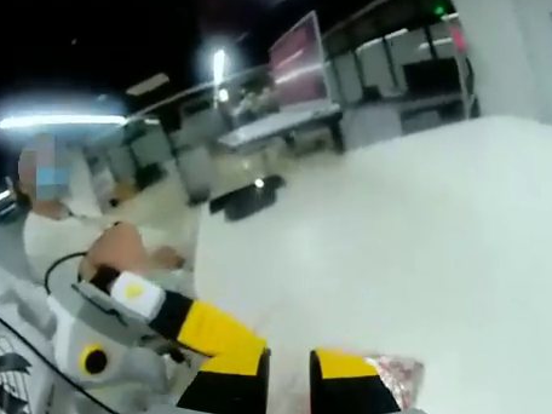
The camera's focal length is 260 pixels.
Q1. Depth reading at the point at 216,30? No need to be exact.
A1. Around 68 centimetres.

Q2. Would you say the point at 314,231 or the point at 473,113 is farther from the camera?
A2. The point at 473,113.

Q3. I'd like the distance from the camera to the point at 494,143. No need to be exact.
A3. Around 45 centimetres.

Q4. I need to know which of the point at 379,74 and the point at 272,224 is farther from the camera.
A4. The point at 379,74.

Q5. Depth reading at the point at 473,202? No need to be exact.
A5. Around 27 centimetres.

